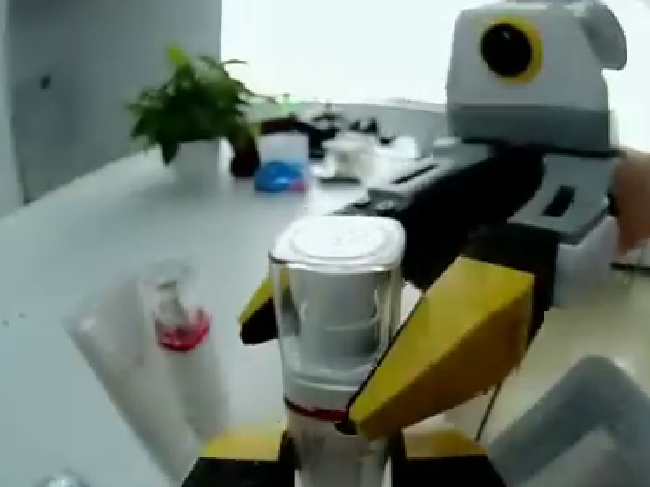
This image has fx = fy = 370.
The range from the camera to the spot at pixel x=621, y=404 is 15.2 cm.
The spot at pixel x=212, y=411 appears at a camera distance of 25.7 cm.
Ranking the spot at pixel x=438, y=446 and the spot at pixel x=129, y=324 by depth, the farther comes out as the spot at pixel x=129, y=324.
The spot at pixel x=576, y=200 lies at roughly 9.5 cm from the camera.
